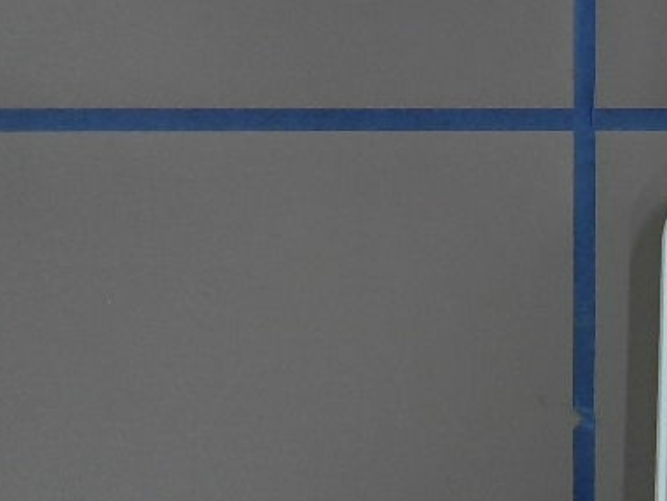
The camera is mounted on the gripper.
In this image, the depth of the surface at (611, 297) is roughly 14.1 in.
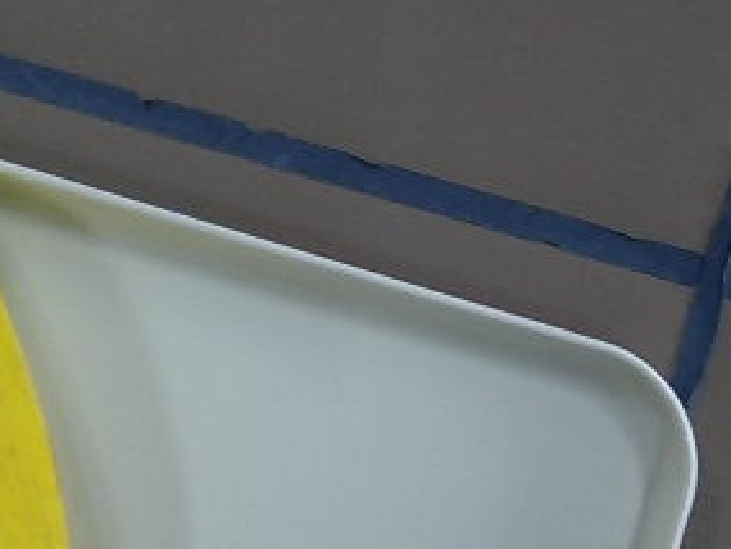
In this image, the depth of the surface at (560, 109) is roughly 13.3 in.
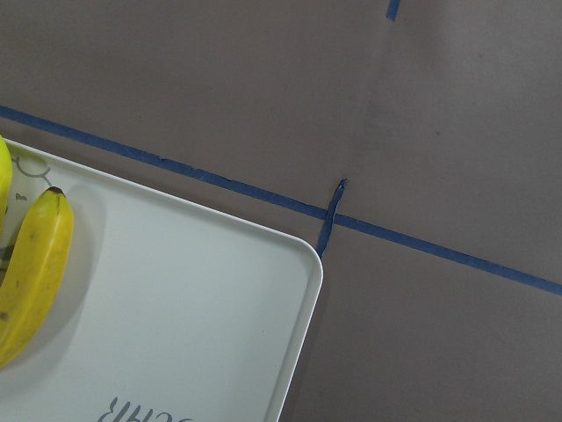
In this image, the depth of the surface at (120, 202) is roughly 14.5 in.
